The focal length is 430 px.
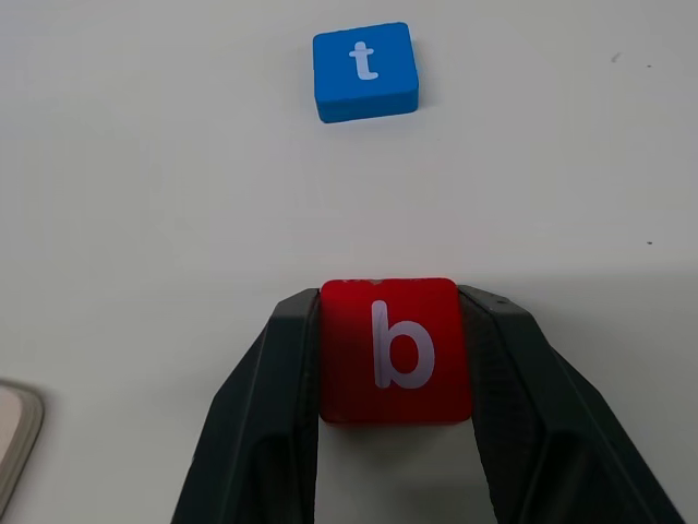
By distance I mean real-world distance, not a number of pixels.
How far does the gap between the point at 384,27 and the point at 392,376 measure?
0.357ft

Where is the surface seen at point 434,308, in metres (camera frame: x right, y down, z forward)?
(0.019, 0.010, 0.090)

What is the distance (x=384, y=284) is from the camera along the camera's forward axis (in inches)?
3.67

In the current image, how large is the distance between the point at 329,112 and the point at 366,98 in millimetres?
12

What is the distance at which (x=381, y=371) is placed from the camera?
8.7cm

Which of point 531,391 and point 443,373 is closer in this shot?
point 531,391

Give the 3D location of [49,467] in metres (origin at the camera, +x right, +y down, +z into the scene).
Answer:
(-0.069, 0.048, 0.099)

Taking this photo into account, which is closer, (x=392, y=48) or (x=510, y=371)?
(x=510, y=371)

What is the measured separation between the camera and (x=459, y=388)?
0.086 meters

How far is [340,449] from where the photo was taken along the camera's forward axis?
9.4 centimetres

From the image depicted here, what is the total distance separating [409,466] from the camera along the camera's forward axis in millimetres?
91

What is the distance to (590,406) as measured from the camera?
0.062 metres

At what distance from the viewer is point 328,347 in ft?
0.291

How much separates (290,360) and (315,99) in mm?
87

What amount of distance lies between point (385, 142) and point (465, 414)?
80 mm

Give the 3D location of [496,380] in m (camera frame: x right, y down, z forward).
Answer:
(0.025, 0.020, 0.071)

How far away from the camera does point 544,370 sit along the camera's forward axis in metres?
0.065

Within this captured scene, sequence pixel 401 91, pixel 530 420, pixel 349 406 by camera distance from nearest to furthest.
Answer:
1. pixel 530 420
2. pixel 349 406
3. pixel 401 91

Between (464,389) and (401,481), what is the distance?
0.024 meters

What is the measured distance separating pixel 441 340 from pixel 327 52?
96 millimetres

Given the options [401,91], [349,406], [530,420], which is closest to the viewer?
[530,420]

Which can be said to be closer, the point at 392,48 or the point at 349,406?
the point at 349,406

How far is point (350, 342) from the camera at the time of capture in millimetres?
89
